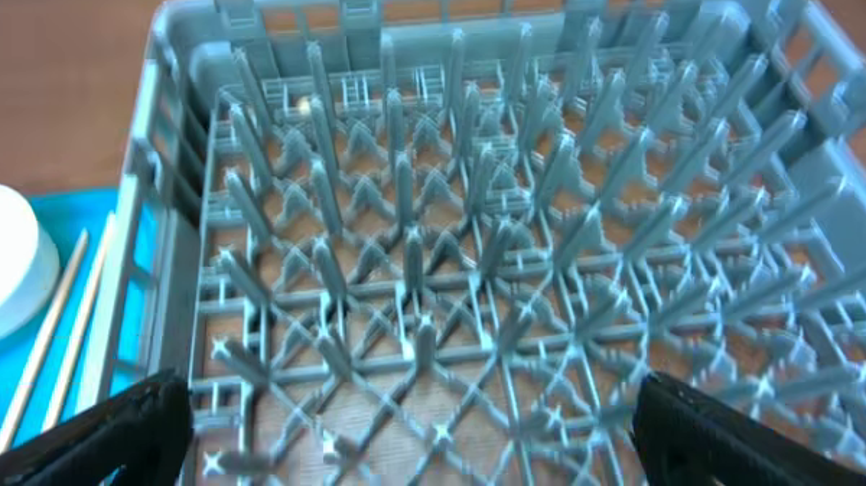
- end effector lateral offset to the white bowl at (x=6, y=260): 26.8 centimetres to the left
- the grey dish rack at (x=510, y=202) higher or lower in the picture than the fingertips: higher
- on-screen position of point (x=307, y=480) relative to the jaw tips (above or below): below
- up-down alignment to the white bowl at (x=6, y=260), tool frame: 7.7 centimetres down
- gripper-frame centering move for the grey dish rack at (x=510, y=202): 7.5 centimetres to the right; 6.6 centimetres down
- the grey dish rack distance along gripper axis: 27.0 centimetres
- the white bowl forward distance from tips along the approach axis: 19.4 centimetres
